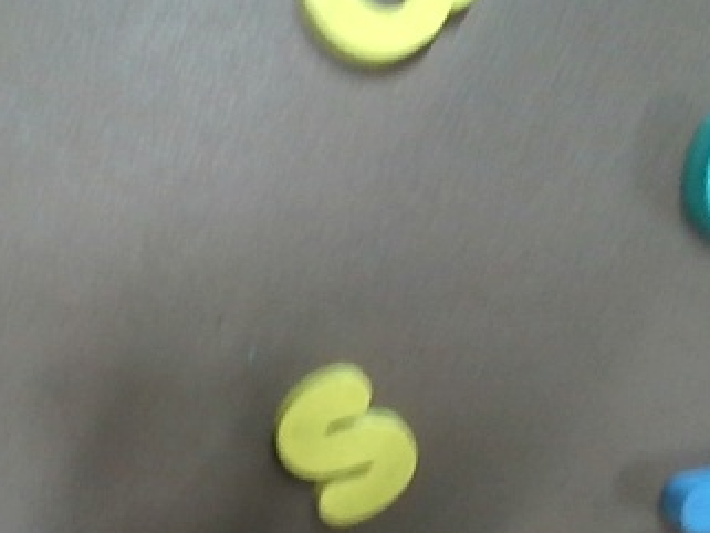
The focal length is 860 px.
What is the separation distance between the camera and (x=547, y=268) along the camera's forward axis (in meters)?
0.154

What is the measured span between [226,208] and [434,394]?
0.048m

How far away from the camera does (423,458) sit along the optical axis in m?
0.152

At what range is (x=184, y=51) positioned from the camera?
14.1 cm

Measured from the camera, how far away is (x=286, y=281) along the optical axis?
14.6cm

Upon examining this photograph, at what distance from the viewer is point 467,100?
150 millimetres

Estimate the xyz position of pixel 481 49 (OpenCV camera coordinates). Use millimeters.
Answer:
(20, -35, 149)

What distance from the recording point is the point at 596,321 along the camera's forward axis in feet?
0.512

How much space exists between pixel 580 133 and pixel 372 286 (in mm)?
43

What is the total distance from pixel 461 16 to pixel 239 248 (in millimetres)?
52

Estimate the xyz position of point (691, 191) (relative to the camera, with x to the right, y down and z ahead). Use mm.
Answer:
(56, -12, 155)

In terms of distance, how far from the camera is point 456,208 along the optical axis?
0.150 m

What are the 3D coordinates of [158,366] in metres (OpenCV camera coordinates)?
(-0.034, 0.017, 0.143)

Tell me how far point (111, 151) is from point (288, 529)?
7.2 cm

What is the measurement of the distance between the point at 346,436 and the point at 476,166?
0.050 meters

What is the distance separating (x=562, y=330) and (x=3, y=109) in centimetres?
10.2

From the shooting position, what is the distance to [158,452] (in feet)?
0.472

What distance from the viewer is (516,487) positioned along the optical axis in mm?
156
